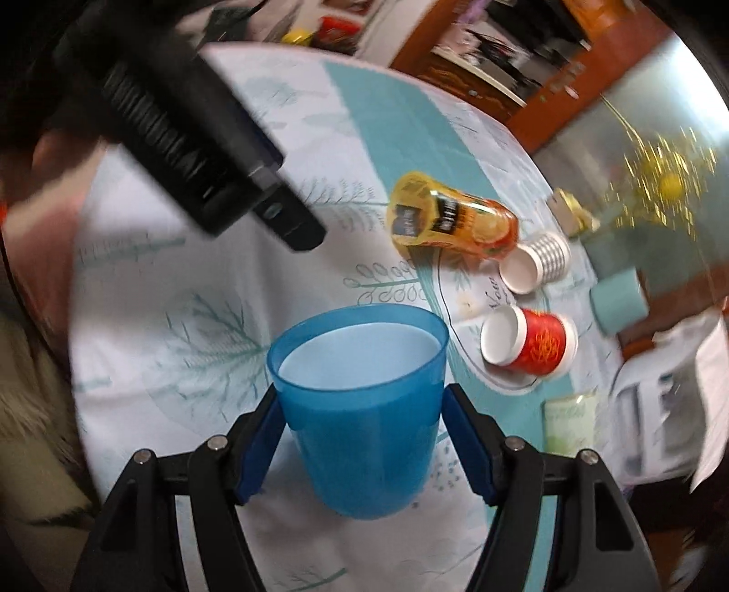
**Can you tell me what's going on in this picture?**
A black gripper is at a blue cup over a table with a leaf-patterned cloth, where other cups and a few household items are scattered.

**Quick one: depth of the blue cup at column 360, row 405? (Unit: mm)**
It's 86 mm away.

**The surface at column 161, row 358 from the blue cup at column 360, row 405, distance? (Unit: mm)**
Close to 131 mm.

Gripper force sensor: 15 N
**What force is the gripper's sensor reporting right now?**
15 N

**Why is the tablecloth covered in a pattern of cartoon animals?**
It isn't; the tablecloth is printed with leaves and branches.

